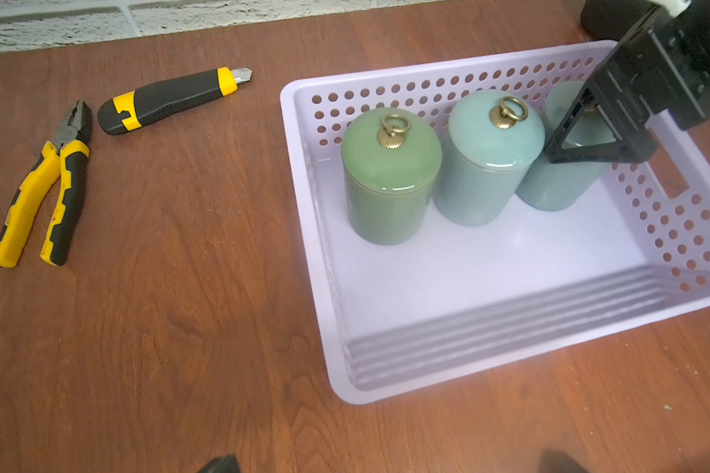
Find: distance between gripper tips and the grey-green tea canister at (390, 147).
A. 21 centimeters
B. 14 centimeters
A
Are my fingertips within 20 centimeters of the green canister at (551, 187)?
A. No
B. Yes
A
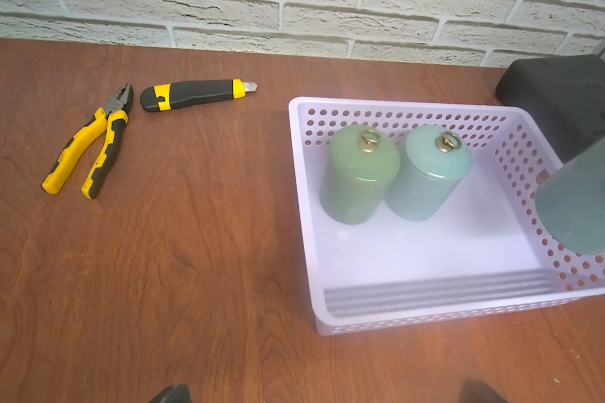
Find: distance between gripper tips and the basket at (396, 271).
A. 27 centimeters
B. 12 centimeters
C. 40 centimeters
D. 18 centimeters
A
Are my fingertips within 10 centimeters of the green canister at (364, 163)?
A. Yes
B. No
B
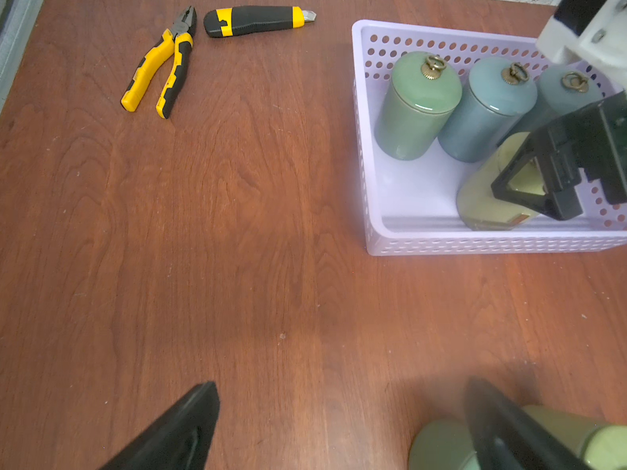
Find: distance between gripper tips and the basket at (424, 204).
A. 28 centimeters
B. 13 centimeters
A
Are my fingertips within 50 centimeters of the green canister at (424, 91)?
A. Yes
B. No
A
